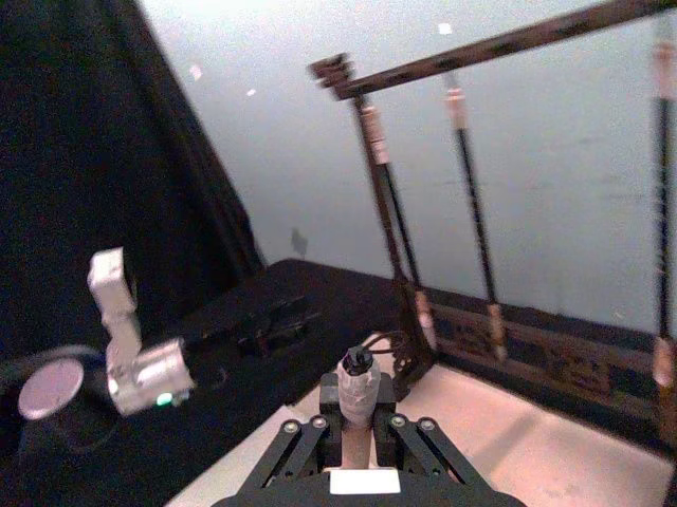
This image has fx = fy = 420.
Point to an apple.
apple not visible

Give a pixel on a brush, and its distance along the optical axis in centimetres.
(359,370), 13.2 cm

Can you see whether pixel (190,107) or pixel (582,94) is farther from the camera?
pixel (190,107)

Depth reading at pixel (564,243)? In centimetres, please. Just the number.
47.7

